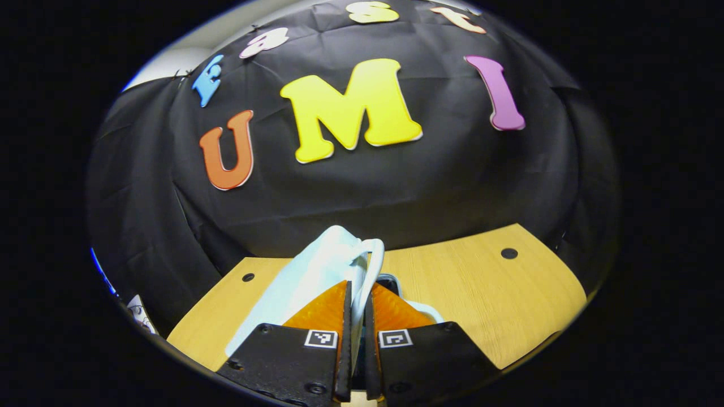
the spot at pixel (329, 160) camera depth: 17 in
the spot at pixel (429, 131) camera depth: 15 in
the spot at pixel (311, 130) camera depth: 16 in
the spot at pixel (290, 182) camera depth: 18 in
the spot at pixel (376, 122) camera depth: 15 in
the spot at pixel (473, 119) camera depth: 13 in
